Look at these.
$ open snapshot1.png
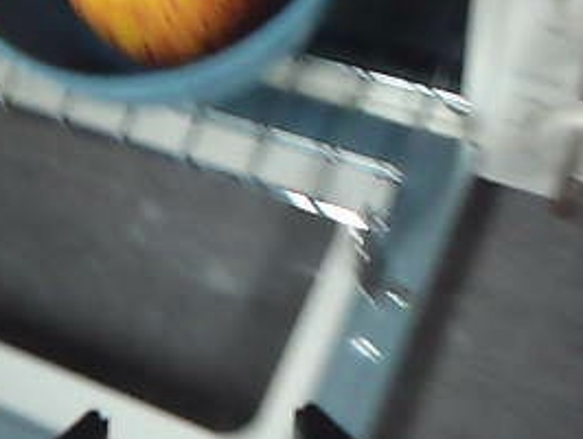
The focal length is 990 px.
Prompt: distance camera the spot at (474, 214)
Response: 0.372 m.

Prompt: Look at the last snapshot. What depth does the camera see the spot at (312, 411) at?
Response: 0.123 m.

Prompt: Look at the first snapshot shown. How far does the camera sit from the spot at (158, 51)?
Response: 0.294 m.

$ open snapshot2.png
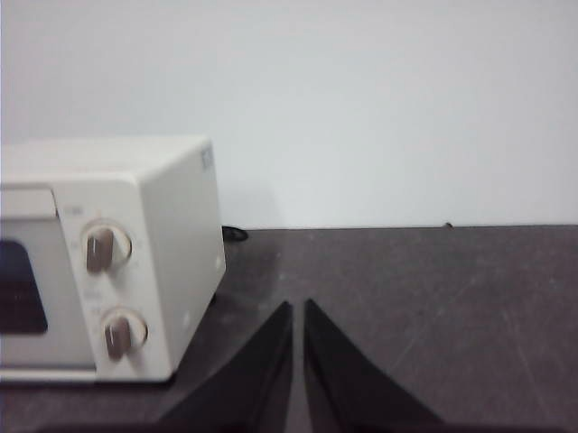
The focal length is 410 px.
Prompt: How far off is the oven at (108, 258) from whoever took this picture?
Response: 0.294 m.

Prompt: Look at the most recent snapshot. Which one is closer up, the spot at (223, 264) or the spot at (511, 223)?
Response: The spot at (223, 264).

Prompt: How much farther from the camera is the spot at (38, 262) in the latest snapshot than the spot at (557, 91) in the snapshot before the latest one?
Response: 0.042 m.

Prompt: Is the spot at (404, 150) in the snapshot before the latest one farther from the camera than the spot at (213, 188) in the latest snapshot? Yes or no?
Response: No.

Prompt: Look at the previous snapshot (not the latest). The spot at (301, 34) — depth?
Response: 0.281 m.

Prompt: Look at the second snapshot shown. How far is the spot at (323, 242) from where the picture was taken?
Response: 0.686 m.

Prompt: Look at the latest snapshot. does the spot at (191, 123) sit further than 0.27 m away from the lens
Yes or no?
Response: Yes.

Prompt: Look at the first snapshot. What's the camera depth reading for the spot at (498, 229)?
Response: 0.369 m.

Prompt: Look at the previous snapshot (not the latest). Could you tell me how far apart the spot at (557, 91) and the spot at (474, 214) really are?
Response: 0.108 m.

